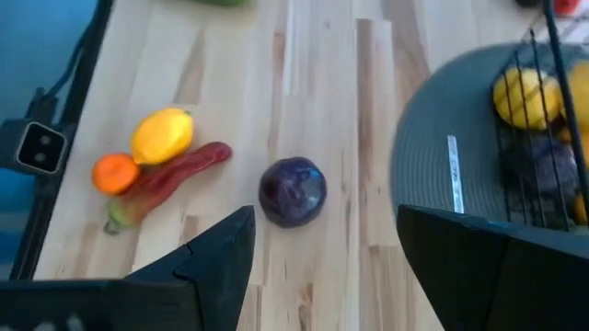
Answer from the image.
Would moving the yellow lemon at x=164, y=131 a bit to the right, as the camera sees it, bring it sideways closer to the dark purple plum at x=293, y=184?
yes
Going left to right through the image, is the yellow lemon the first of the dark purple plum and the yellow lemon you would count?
yes
